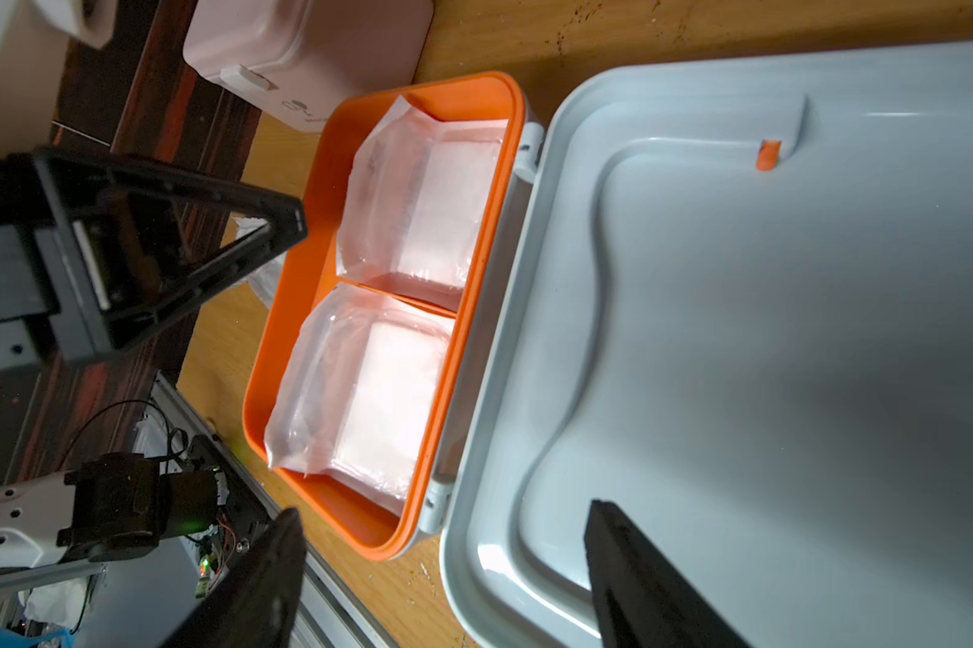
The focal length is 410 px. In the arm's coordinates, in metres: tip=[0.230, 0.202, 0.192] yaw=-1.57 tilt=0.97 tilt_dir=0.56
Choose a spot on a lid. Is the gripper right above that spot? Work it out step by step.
Lid: at (754, 356)
Spot straight below the gripper: (574, 491)
Error right in the image ≈ 0.065 m
Error up in the image ≈ 0.045 m
Image right, in the arm's axes = (cos(yaw), sin(yaw)) = (cos(-1.57), sin(-1.57)) = (0.001, -1.000)
Image up, in the arm's axes = (-sin(yaw), cos(yaw)) = (1.000, 0.001)
Move = error right × image right + error up × image up = 0.065 × (0.001, -1.000) + 0.045 × (1.000, 0.001) = (0.045, -0.065) m
New position = tip + move = (0.230, 0.202) + (0.045, -0.065) = (0.275, 0.137) m
Length of the move = √(0.045² + (-0.065)²) = 0.079 m
Lined up (within 0.02 m)? 0.079 ≥ 0.02, so no
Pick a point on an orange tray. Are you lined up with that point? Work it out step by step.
Orange tray: at (481, 95)
Spot straight below the gripper: (574, 491)
Error right in the image ≈ -0.021 m
Error up in the image ≈ 0.170 m
Image right, in the arm's axes = (cos(yaw), sin(yaw)) = (cos(-1.57), sin(-1.57)) = (0.001, -1.000)
Image up, in the arm's axes = (-sin(yaw), cos(yaw)) = (1.000, 0.001)
Move = error right × image right + error up × image up = -0.021 × (0.001, -1.000) + 0.170 × (1.000, 0.001) = (0.170, 0.021) m
New position = tip + move = (0.230, 0.202) + (0.170, 0.021) = (0.400, 0.223) m
Length of the move = √(0.170² + 0.021²) = 0.171 m
Lined up (within 0.02 m)? 0.171 ≥ 0.02, so no
